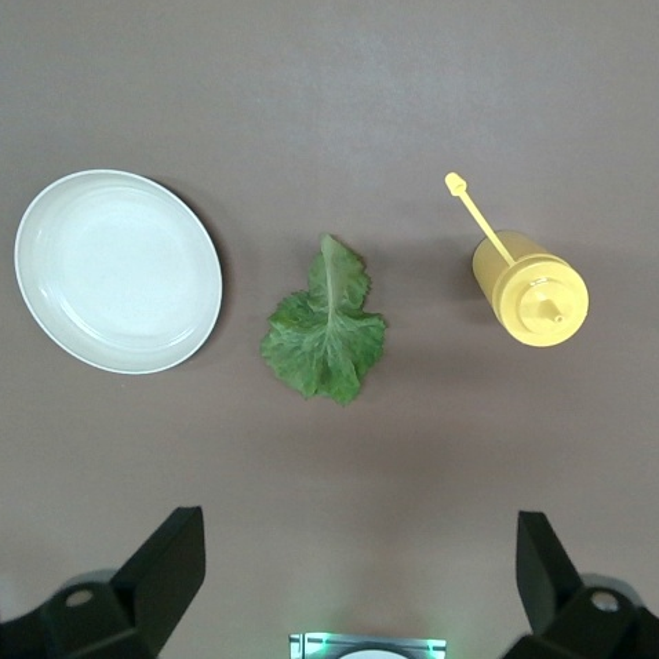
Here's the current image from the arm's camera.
**Question:** Is the gripper's aim off the leaf by no more than 4.4 centimeters? Reply YES or NO.
**Answer:** NO

**Question:** To grab the yellow squeeze bottle, do I steer left or right?
**Answer:** right

**Question:** gripper pushed 8 centimeters where it points... still short of the yellow squeeze bottle? Reply YES or NO.
**Answer:** YES

**Question:** If the end effector travels 28 centimeters straight along where it's pointed, does it stop short of the leaf? Reply YES or NO.
**Answer:** YES

